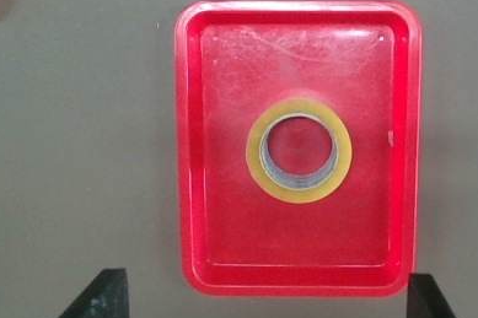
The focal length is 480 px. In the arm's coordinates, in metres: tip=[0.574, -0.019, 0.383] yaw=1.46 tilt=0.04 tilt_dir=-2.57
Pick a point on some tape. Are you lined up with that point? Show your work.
Tape: at (300, 149)
Going straight down, the gripper lands at: (298, 133)
Offset right in the image ≈ 0.001 m
Offset up in the image ≈ -0.018 m
Image right, in the arm's axes = (cos(yaw), sin(yaw)) = (cos(1.46), sin(1.46)) = (0.111, 0.994)
Image up, in the arm's axes = (-sin(yaw), cos(yaw)) = (-0.994, 0.111)
Move = offset right · image right + offset up · image up = 0.001 · (0.111, 0.994) + (-0.018) · (-0.994, 0.111) = (0.018, -0.001) m
New position = tip + move = (0.574, -0.019) + (0.018, -0.001) = (0.592, -0.020) m
Distance to move = √(0.018² + (-0.001)²) = 0.018 m
Lined up (within 0.02 m)? 0.018 < 0.02, so yes
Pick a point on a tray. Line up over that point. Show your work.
Tray: at (191, 160)
Going straight down, the gripper lands at: (298, 133)
Offset right in the image ≈ -0.120 m
Offset up in the image ≈ -0.024 m
Image right, in the arm's axes = (cos(yaw), sin(yaw)) = (cos(1.46), sin(1.46)) = (0.111, 0.994)
Image up, in the arm's axes = (-sin(yaw), cos(yaw)) = (-0.994, 0.111)
Move = offset right · image right + offset up · image up = -0.120 · (0.111, 0.994) + (-0.024) · (-0.994, 0.111) = (0.011, -0.122) m
New position = tip + move = (0.574, -0.019) + (0.011, -0.122) = (0.585, -0.141) m
Distance to move = √(0.011² + (-0.122)²) = 0.122 m
Already lined up (within 0.02 m)? 0.122 ≥ 0.02, so no
